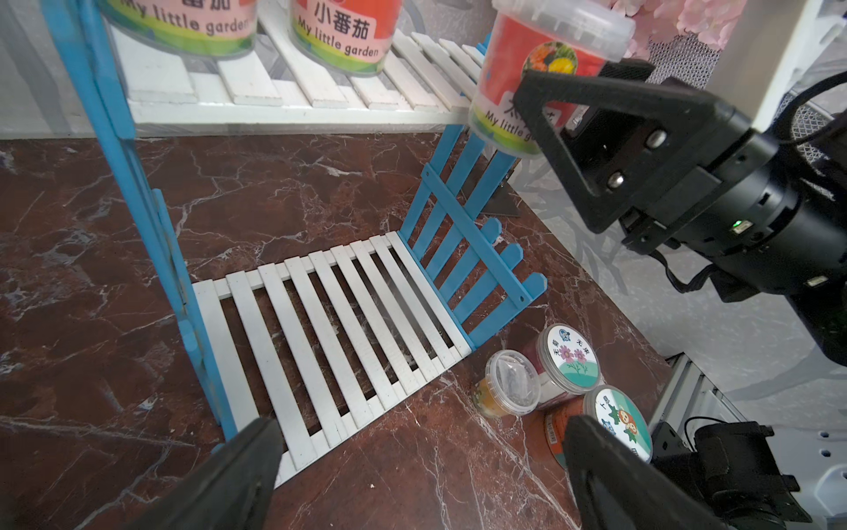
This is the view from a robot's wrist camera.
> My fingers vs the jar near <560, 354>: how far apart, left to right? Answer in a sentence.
Measured left/right from the fingertips, the jar near <560, 354> sits 17.5 centimeters to the right.
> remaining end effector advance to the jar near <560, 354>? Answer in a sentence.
Ignoring sideways offset, the jar near <560, 354> is ahead of the fingertips along the gripper's axis by 22.2 centimeters.
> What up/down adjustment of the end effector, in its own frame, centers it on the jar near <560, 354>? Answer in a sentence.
The gripper's vertical error to the jar near <560, 354>, expressed in its own frame, is 17.5 centimeters down.
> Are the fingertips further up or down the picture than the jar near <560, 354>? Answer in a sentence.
The fingertips are further down in the picture.
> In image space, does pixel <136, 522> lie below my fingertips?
Yes.
